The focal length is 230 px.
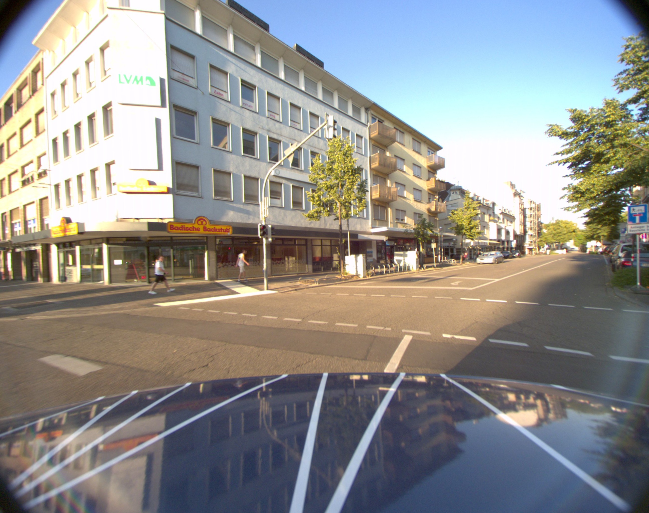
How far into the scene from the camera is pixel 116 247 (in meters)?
12.6

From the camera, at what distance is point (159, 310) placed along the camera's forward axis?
787cm

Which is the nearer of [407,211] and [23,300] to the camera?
[23,300]

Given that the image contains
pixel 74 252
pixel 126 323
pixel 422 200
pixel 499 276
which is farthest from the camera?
pixel 422 200

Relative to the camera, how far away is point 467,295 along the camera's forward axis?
28.0 feet

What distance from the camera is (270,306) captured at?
7.83 meters

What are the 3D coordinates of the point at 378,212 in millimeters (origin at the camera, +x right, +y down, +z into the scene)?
(5472, -4840, 23624)

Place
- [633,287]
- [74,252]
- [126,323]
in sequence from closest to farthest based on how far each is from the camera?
[126,323]
[633,287]
[74,252]

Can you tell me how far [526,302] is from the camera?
24.5ft

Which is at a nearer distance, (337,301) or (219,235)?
(337,301)

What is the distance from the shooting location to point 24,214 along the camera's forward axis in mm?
18907

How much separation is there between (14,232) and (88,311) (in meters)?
23.8

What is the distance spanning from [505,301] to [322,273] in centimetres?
1281

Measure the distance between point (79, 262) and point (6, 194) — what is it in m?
17.9

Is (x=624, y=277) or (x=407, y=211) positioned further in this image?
(x=407, y=211)

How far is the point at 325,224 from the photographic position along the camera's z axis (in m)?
18.9

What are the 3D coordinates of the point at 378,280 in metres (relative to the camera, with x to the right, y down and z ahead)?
(3.40, 1.41, 14.72)

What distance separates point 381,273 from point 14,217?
32965 millimetres

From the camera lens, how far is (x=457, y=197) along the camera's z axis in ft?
136

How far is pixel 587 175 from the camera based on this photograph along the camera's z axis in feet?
33.4

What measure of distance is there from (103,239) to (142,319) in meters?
9.53

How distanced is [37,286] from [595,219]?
43892 millimetres

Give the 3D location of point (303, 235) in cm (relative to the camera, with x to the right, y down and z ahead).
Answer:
(-150, -157, 1547)
